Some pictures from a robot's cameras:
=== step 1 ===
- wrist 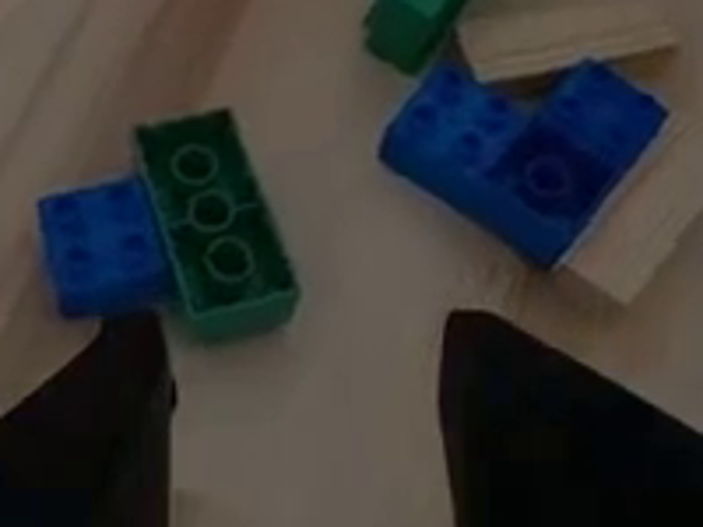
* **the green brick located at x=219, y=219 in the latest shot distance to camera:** 32.7 centimeters
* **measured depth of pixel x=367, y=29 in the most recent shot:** 37.4 centimeters
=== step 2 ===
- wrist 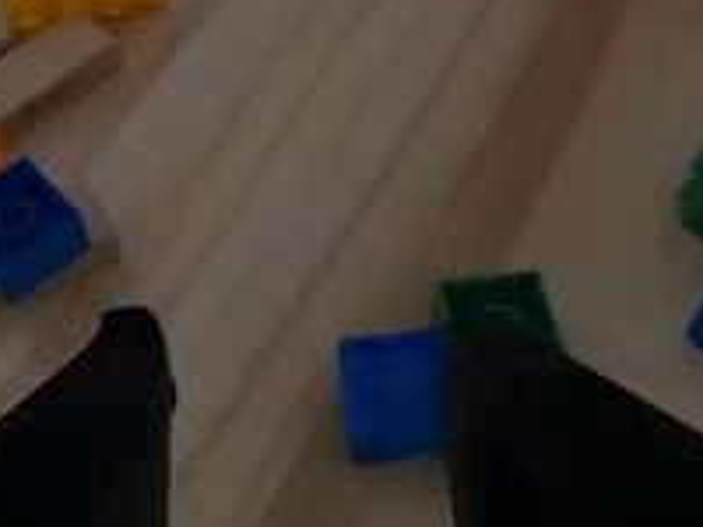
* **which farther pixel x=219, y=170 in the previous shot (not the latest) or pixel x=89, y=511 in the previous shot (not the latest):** pixel x=219, y=170 in the previous shot (not the latest)
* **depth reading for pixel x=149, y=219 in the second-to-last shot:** 32.1 centimeters
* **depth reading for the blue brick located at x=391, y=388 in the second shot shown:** 33.3 centimeters
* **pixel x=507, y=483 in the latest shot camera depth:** 9.1 centimeters
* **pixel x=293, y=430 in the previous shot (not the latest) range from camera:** 32.1 centimeters
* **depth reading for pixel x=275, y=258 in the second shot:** 37.8 centimeters
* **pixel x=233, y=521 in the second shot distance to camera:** 33.1 centimeters
